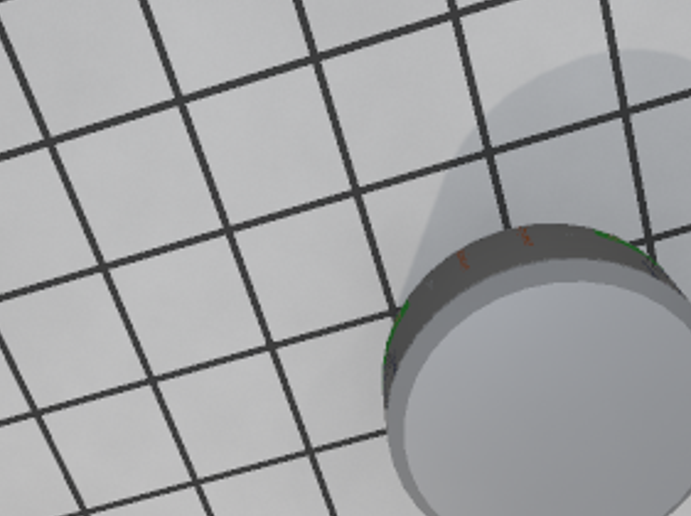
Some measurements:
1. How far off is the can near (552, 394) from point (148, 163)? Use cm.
About 11.5 cm.
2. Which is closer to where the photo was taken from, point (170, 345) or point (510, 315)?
Point (510, 315).
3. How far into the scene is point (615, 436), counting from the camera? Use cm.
About 25.0 cm.
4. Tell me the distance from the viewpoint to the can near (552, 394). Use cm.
About 24.6 cm.
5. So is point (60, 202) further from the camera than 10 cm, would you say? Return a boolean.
True
